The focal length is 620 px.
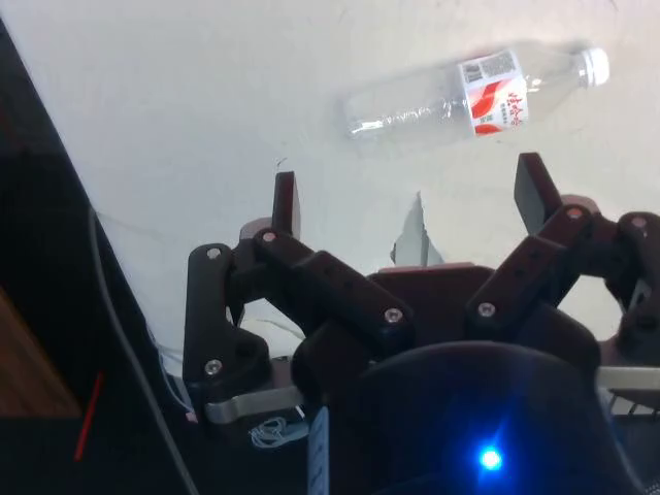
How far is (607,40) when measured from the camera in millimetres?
559

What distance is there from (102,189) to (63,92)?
122 mm

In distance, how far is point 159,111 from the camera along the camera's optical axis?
619mm

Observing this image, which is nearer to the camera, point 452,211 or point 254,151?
point 254,151

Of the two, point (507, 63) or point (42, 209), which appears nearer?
point (507, 63)

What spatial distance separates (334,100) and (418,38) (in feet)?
0.320

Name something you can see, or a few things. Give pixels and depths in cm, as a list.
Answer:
- bottle (476,92): 53.3 cm

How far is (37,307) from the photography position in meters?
1.155

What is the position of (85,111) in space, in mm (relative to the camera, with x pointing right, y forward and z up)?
(-242, 620, 144)

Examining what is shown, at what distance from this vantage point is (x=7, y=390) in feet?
3.533

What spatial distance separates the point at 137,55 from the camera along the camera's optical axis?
57.5cm

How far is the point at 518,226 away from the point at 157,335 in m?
0.517

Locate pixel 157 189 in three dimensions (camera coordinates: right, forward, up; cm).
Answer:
(-19.3, 69.4, 7.7)

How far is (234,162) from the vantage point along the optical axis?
66.4cm

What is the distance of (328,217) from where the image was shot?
2.365 ft

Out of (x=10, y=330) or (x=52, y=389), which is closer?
(x=10, y=330)

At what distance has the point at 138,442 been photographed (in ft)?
3.809

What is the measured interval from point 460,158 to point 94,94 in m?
0.369
